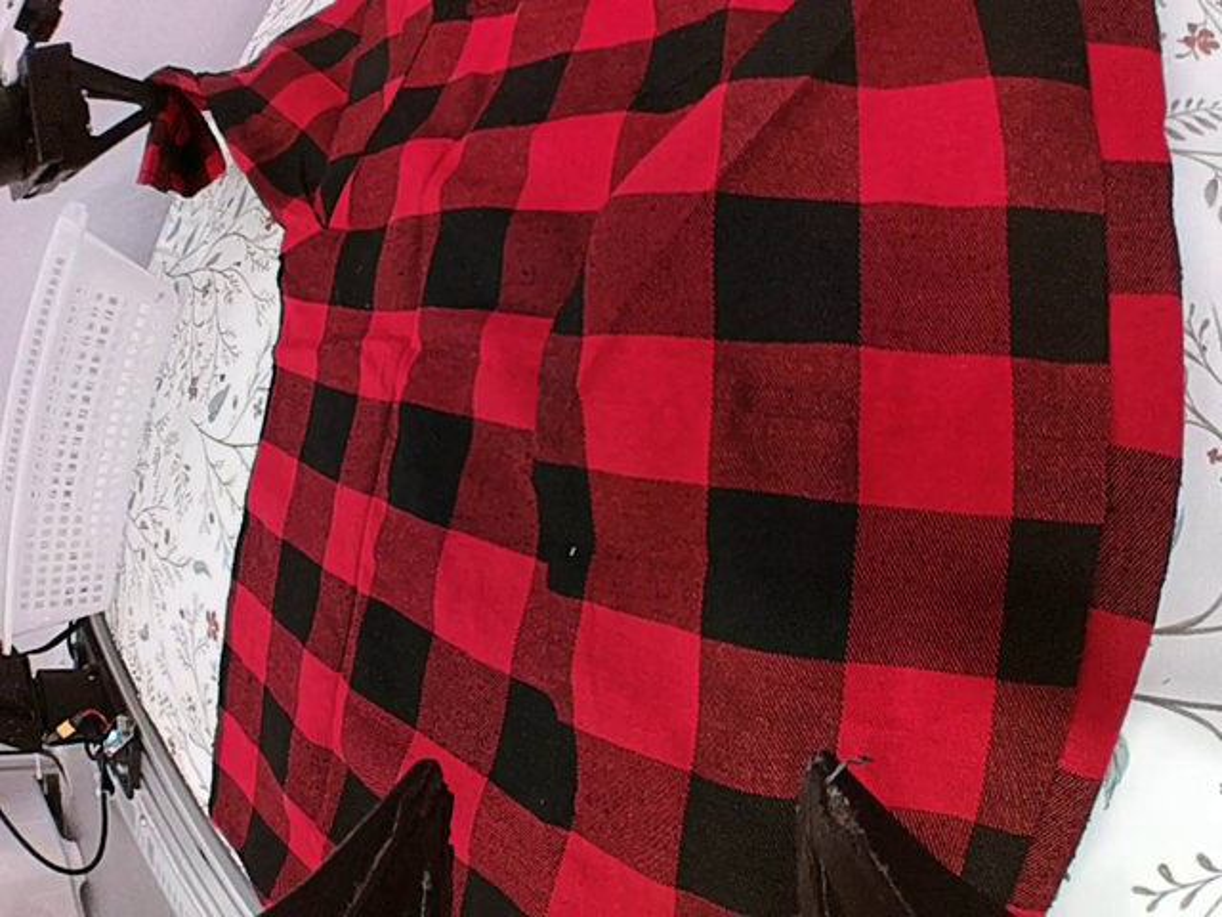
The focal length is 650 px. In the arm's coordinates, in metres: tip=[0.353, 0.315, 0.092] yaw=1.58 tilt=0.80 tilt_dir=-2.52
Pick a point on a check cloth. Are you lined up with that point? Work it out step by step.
Check cloth: pixel (722, 430)
Going straight down, the gripper lands at: (758, 711)
Gap right in the image ≈ -0.006 m
Gap up in the image ≈ 0.070 m
Image right, in the arm's axes = (cos(yaw), sin(yaw)) = (cos(1.58), sin(1.58)) = (-0.009, 1.000)
Image up, in the arm's axes = (-sin(yaw), cos(yaw)) = (-1.000, -0.009)
Move = gap right × image right + gap up × image up = -0.006 × (-0.009, 1.000) + 0.070 × (-1.000, -0.009) = (-0.070, -0.007) m
Target = tip + move = (0.353, 0.315) + (-0.070, -0.007) = (0.283, 0.308) m
Distance to move = √((-0.070)² + (-0.007)²) = 0.070 m
Lined up (within 0.02 m)? 0.070 ≥ 0.02, so no
